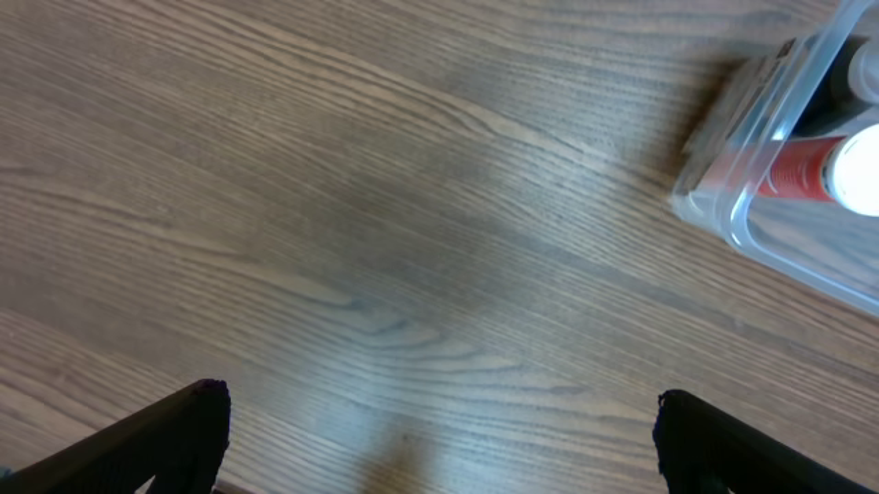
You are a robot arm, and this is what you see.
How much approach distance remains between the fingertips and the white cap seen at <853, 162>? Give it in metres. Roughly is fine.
About 0.09 metres along the axis.
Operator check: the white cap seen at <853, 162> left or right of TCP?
Right.
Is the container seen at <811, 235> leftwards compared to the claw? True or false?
false
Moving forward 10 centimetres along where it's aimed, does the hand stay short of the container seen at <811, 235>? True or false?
true
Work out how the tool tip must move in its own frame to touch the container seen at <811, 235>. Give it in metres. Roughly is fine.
In the end effector's frame, the offset from the fingertips to the container seen at <811, 235> is 0.25 metres to the right, 0.05 metres down and 0.21 metres forward.
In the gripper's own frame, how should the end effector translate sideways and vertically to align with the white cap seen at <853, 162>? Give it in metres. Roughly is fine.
Shift 0.15 metres to the right and 0.03 metres up.
